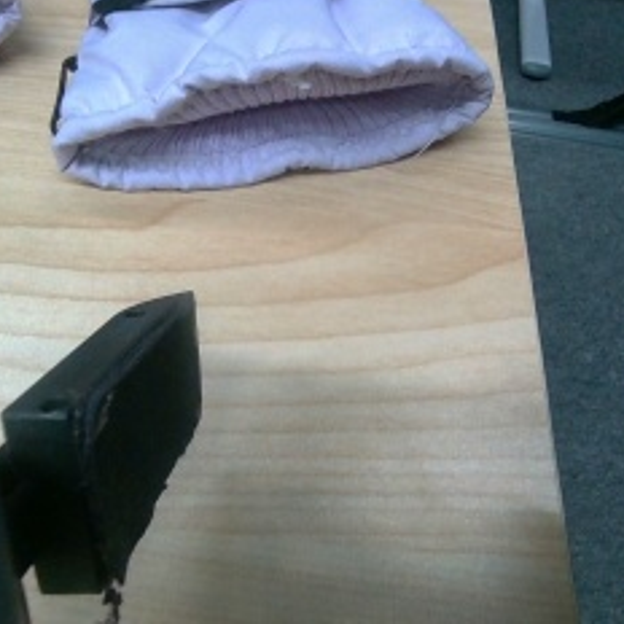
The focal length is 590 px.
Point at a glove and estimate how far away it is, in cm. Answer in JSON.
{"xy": [248, 79], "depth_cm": 14.1}
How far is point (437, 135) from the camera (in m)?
0.173
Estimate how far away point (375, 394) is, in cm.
12.6
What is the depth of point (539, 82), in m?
1.361
